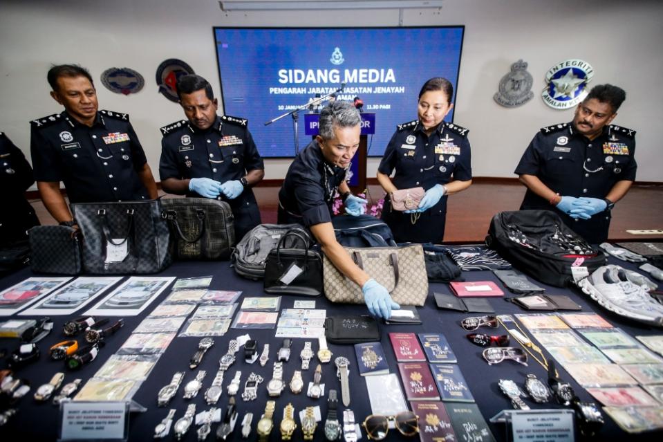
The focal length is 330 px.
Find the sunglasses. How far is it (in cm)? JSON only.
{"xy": [505, 354], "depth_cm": 100.7}
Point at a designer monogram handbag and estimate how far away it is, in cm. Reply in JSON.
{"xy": [384, 272], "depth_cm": 125.5}
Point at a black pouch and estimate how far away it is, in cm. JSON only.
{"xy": [351, 329], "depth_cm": 110.9}
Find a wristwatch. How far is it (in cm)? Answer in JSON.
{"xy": [343, 378], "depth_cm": 93.8}
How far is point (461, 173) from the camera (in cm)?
196.9
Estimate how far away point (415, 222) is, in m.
1.993
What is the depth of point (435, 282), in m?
1.388
